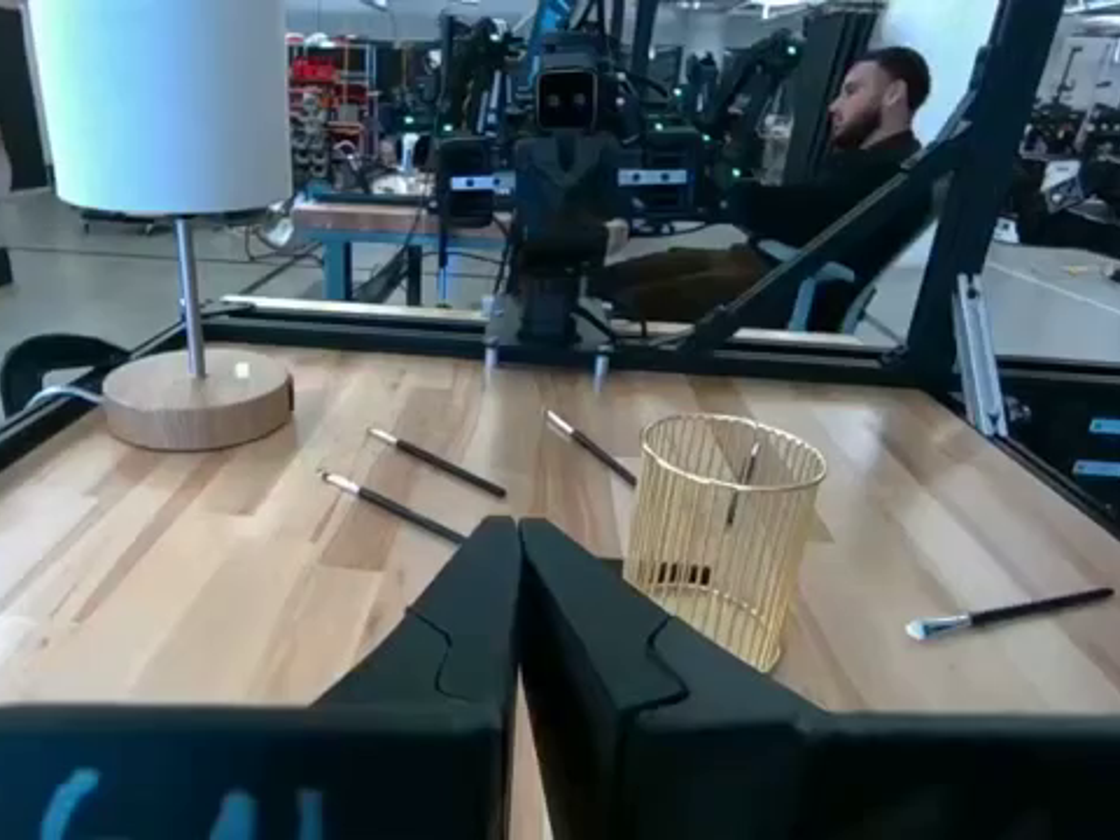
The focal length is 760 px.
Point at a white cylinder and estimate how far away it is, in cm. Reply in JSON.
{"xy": [159, 68], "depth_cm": 44.4}
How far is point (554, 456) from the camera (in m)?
0.559
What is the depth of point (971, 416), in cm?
64.4
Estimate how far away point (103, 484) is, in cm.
49.4
